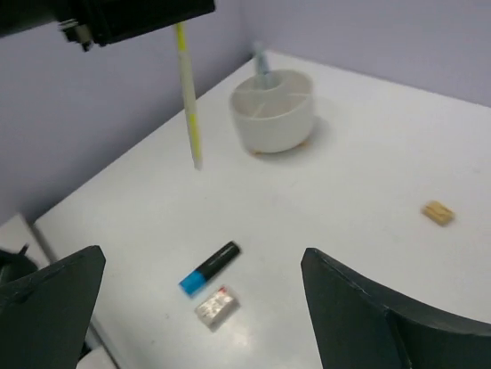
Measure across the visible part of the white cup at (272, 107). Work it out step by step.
Physical span ~ 13.4 cm
Endpoints: (270, 74), (275, 152)
Apparent span = sqrt((275 - 270)**2 + (152 - 74)**2) = 78 px
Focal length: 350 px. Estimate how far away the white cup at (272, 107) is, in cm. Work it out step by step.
Distance from the camera = focal length * physical span / apparent span = 350 * 13.4 / 78 = 60.1 cm
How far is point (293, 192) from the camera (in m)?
0.58
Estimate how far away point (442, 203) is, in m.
0.49
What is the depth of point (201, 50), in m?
0.85
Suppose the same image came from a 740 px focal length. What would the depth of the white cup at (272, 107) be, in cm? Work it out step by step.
Distance from the camera = focal length * physical span / apparent span = 740 * 13.4 / 78 = 127.1 cm
